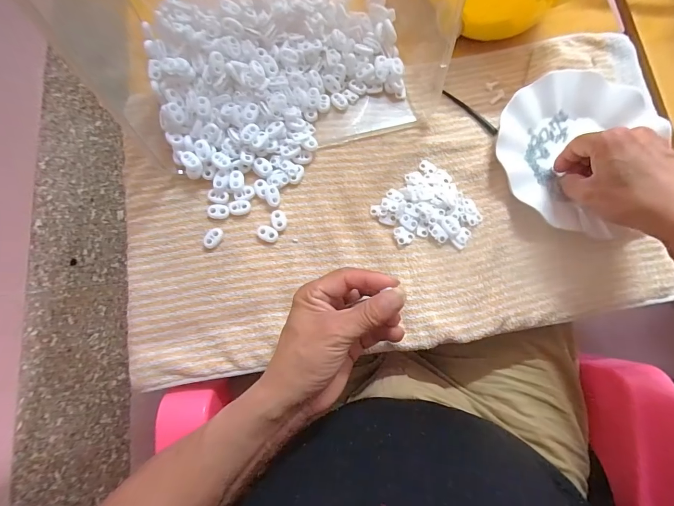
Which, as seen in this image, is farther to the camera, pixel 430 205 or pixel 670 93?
pixel 670 93

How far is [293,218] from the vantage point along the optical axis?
37.8 cm

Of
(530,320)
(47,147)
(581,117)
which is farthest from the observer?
(47,147)

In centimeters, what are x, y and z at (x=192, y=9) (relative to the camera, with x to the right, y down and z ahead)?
(-14.6, -24.7, 35.7)

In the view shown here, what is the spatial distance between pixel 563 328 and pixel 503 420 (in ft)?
0.418

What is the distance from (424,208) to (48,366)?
935 millimetres

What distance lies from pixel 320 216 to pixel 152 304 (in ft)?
0.623

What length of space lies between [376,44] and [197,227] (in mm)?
283

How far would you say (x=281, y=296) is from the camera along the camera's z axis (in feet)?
1.183

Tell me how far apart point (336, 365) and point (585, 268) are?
280 millimetres

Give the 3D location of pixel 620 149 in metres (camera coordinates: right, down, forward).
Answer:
(0.236, -0.087, 0.291)

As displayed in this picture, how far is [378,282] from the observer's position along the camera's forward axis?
281 millimetres

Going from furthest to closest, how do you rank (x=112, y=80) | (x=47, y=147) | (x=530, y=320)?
1. (x=112, y=80)
2. (x=47, y=147)
3. (x=530, y=320)

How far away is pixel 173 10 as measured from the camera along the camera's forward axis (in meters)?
0.352

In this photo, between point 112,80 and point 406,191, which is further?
point 112,80

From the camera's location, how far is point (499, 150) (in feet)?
1.222

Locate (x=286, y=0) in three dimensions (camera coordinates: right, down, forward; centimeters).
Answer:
(-5.3, -26.5, 36.8)

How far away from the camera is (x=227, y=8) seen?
1.178ft

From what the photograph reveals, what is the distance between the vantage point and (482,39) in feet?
1.340

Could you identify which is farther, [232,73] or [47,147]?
[47,147]

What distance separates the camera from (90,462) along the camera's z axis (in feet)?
2.567

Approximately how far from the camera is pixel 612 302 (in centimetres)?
35.7

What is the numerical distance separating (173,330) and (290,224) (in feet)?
0.513
